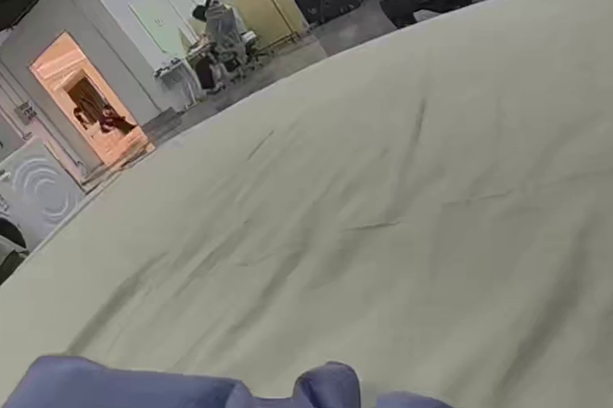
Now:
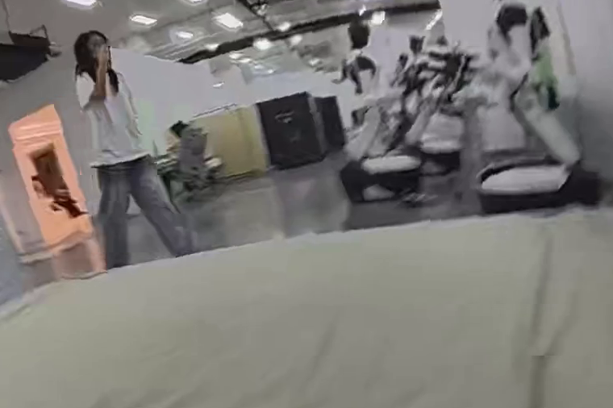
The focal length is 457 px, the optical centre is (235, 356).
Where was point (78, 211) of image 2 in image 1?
[129, 125]
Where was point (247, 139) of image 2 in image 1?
[275, 3]
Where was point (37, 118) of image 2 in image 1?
[55, 51]
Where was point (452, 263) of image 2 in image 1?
[546, 14]
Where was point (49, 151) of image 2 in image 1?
[80, 79]
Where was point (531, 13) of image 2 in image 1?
out of view
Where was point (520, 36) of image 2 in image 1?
out of view
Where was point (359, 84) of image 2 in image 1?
out of view
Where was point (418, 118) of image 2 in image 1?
out of view
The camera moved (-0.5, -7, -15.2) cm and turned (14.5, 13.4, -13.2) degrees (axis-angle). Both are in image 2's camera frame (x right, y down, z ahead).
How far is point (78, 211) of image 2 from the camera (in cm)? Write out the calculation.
In image 1: (129, 125)
Lens distortion: too large to triangulate
Estimated depth ≈ 742.8 cm
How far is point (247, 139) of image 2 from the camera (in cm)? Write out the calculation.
In image 1: (275, 3)
Lens distortion: too large to triangulate
Estimated depth ≈ 754.2 cm
